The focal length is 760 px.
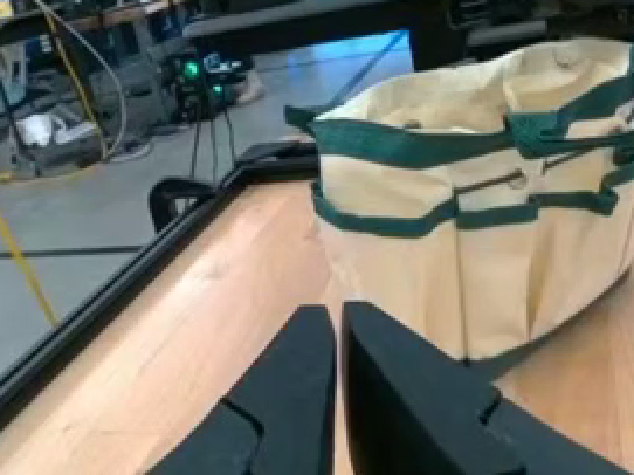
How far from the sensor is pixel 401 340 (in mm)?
93

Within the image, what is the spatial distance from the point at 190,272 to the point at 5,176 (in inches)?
165.62

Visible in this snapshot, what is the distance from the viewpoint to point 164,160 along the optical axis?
413.1cm

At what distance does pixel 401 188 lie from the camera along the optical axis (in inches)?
14.15

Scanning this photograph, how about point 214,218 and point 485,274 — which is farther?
point 214,218

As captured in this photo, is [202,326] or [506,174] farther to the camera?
[202,326]

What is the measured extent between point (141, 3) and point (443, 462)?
4.726 metres

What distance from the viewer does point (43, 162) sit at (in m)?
4.458

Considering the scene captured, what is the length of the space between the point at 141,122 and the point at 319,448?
4.644 meters

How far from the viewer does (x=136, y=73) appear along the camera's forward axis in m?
4.483

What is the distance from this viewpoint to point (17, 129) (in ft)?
14.651

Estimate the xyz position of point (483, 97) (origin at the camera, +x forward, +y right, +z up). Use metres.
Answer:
(0.384, 0.082, 0.071)

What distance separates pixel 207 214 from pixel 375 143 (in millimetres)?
395

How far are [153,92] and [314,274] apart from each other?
4.189 meters

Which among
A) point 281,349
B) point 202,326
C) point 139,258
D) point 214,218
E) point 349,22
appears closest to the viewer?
point 281,349

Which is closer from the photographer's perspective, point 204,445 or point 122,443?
point 204,445

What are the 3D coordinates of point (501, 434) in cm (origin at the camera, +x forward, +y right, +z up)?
(6.9, 1.6, -1.7)

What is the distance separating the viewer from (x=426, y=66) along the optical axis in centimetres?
109.3

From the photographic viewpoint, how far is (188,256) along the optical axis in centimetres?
66.1

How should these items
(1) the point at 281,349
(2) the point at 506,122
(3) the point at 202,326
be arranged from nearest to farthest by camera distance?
1. (1) the point at 281,349
2. (2) the point at 506,122
3. (3) the point at 202,326

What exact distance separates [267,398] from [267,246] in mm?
568

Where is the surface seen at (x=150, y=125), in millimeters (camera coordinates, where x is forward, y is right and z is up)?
(4546, -1023, 688)

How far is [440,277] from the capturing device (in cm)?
37.4
